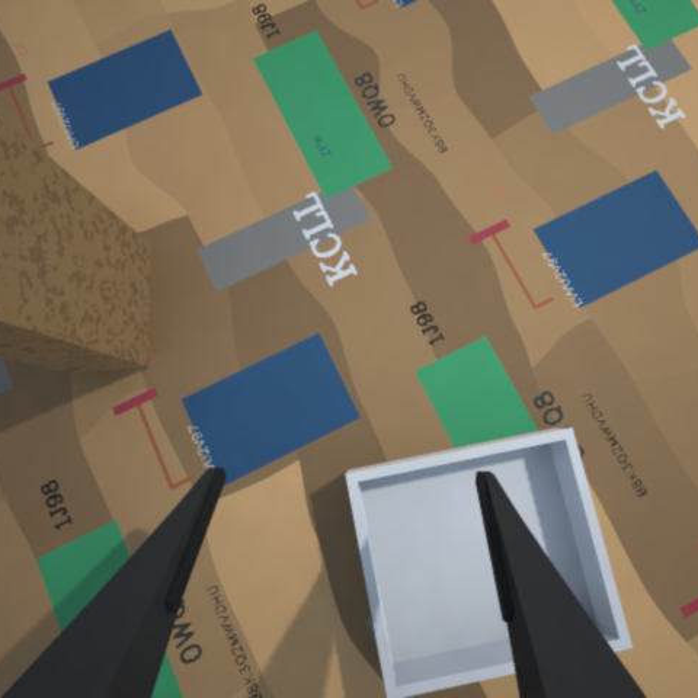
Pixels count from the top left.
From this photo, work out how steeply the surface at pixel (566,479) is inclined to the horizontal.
89°
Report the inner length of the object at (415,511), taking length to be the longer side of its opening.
7.2 centimetres
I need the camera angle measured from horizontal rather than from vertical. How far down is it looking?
79°
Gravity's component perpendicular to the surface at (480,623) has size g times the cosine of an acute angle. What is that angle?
0°
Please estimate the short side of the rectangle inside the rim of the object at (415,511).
6.3 centimetres
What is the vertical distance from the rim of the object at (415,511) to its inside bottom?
1.6 centimetres
